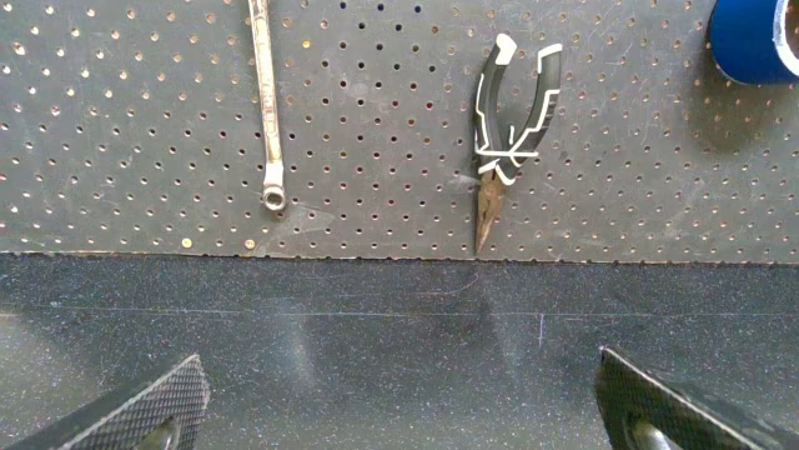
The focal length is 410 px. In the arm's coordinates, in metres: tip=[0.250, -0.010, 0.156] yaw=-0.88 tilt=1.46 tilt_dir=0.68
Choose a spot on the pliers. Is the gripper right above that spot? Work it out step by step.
Pliers: at (503, 155)
Spot straight below the gripper: below the picture
Error right in the picture ≈ 0.068 m
Error up in the picture ≈ 0.207 m
Picture right, in the arm's axes = (cos(yaw), sin(yaw)) = (cos(-0.88), sin(-0.88)) = (0.637, -0.771)
Picture up, in the arm's axes = (-sin(yaw), cos(yaw)) = (0.771, 0.637)
Move = error right × picture right + error up × picture up = 0.068 × (0.637, -0.771) + 0.207 × (0.771, 0.637) = (0.203, 0.079) m
Goal = tip + move = (0.250, -0.010) + (0.203, 0.079) = (0.453, 0.069) m
Length of the move = √(0.203² + 0.079²) = 0.218 m
Lined up (within 0.02 m)? 0.218 ≥ 0.02, so no
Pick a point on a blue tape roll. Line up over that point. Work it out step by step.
Blue tape roll: at (750, 31)
Spot straight below the gripper: below the picture
Error right in the picture ≈ 0.223 m
Error up in the picture ≈ 0.251 m
Picture right, in the arm's axes = (cos(yaw), sin(yaw)) = (cos(-0.88), sin(-0.88)) = (0.637, -0.771)
Picture up, in the arm's axes = (-sin(yaw), cos(yaw)) = (0.771, 0.637)
Move = error right × picture right + error up × picture up = 0.223 × (0.637, -0.771) + 0.251 × (0.771, 0.637) = (0.336, -0.012) m
Goal = tip + move = (0.250, -0.010) + (0.336, -0.012) = (0.586, -0.022) m
Length of the move = √(0.336² + (-0.012)²) = 0.336 m
Lined up to begin with (within 0.02 m)? 0.336 ≥ 0.02, so no
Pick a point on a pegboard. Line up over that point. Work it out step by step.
Pegboard: at (658, 183)
Spot straight below the gripper: below the picture
Error right in the picture ≈ 0.216 m
Error up in the picture ≈ 0.256 m
Picture right, in the arm's axes = (cos(yaw), sin(yaw)) = (cos(-0.88), sin(-0.88)) = (0.637, -0.771)
Picture up, in the arm's axes = (-sin(yaw), cos(yaw)) = (0.771, 0.637)
Move = error right × picture right + error up × picture up = 0.216 × (0.637, -0.771) + 0.256 × (0.771, 0.637) = (0.335, -0.003) m
Goal = tip + move = (0.250, -0.010) + (0.335, -0.003) = (0.585, -0.013) m
Length of the move = √(0.335² + (-0.003)²) = 0.335 m
Lined up to begin with (within 0.02 m)? 0.335 ≥ 0.02, so no
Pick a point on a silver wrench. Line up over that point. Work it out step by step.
Silver wrench: at (272, 199)
Spot straight below the gripper: below the picture
Error right in the picture ≈ -0.102 m
Error up in the picture ≈ 0.215 m
Picture right, in the arm's axes = (cos(yaw), sin(yaw)) = (cos(-0.88), sin(-0.88)) = (0.637, -0.771)
Picture up, in the arm's axes = (-sin(yaw), cos(yaw)) = (0.771, 0.637)
Move = error right × picture right + error up × picture up = -0.102 × (0.637, -0.771) + 0.215 × (0.771, 0.637) = (0.101, 0.216) m
Goal = tip + move = (0.250, -0.010) + (0.101, 0.216) = (0.351, 0.206) m
Length of the move = √(0.101² + 0.216²) = 0.238 m
Lined up to begin with (within 0.02 m)? 0.238 ≥ 0.02, so no
